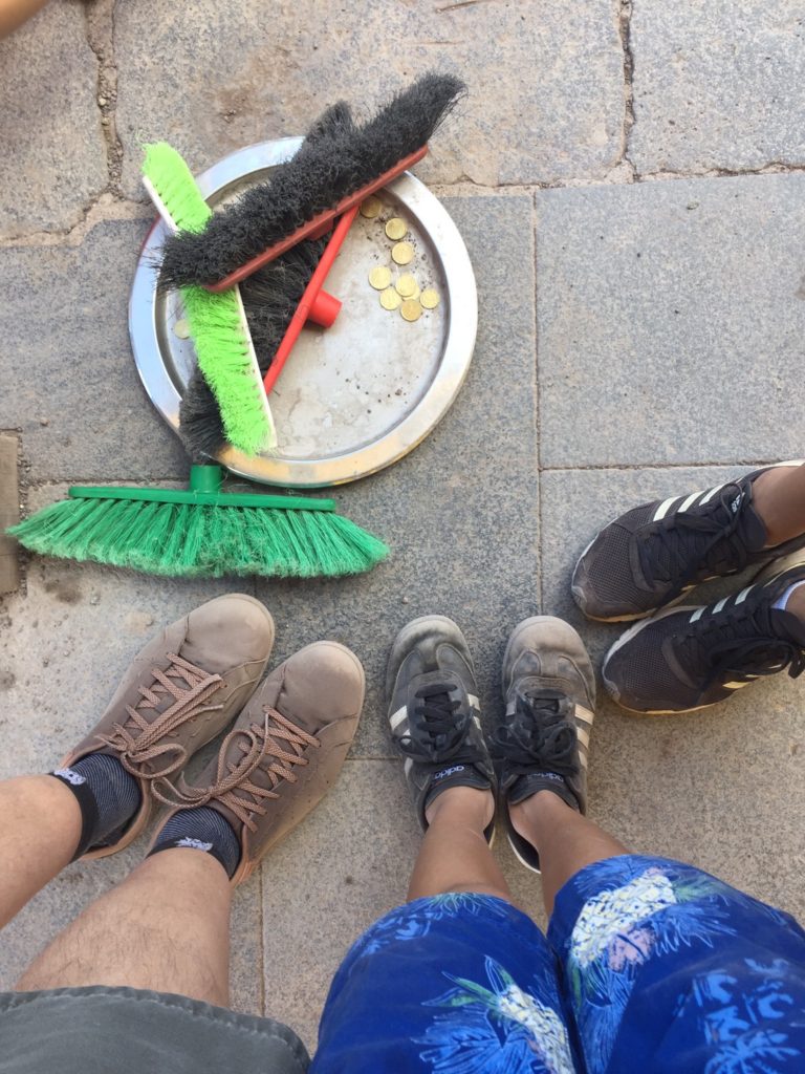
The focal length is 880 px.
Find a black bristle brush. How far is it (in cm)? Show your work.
Location: (311, 183)
Edges: (164, 283), (459, 80)
Apparent size = sqrt((459 - 164)^2 + (283 - 80)^2) = 358 px
Real size ≈ 31.7 cm
Distance from the camera = focal length * real size / apparent size = 880 * 31.7 / 358 = 77.9 cm
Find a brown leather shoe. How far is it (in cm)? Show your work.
Location: (180, 696)
Edges: (84, 855), (254, 599)
Apparent size = sqrt((254 - 84)^2 + (855 - 599)^2) = 307 px
Real size ≈ 30.4 cm
Distance from the camera = focal length * real size / apparent size = 880 * 30.4 / 307 = 87.1 cm
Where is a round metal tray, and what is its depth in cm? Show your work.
Location: (345, 361)
Edges: (135, 351), (474, 331)
Apparent size = sqrt((474 - 135)^2 + (351 - 331)^2) = 340 px
Real size ≈ 33.8 cm
Distance from the camera = focal length * real size / apparent size = 880 * 33.8 / 340 = 87.5 cm
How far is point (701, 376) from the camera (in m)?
0.874
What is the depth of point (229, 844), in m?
0.825
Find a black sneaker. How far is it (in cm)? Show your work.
Location: (543, 721)
Edges: (535, 871), (551, 618)
Apparent size = sqrt((551 - 535)^2 + (871 - 618)^2) = 254 px
Real size ≈ 24.6 cm
Distance from the camera = focal length * real size / apparent size = 880 * 24.6 / 254 = 85.2 cm
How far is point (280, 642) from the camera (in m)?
0.899
